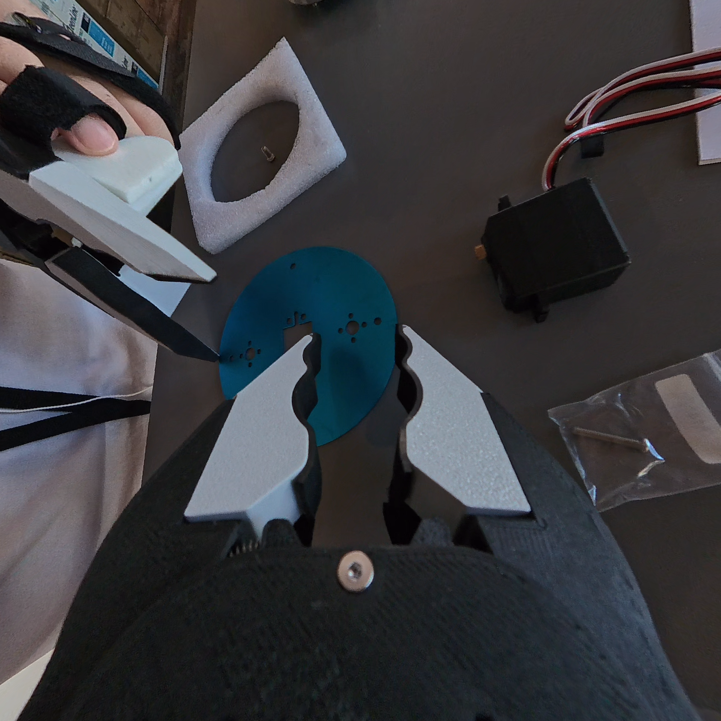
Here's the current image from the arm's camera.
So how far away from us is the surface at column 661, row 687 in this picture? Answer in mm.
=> The camera is 41mm from the surface at column 661, row 687.
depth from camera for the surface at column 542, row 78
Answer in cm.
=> That's 15.1cm.
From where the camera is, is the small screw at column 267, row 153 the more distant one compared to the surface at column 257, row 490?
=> Yes.
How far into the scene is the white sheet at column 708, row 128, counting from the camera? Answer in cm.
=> It's roughly 12.0cm from the lens.
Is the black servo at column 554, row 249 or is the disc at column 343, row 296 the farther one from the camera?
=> The disc, it's more distant.
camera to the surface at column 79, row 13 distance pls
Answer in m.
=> Depth: 2.143m.
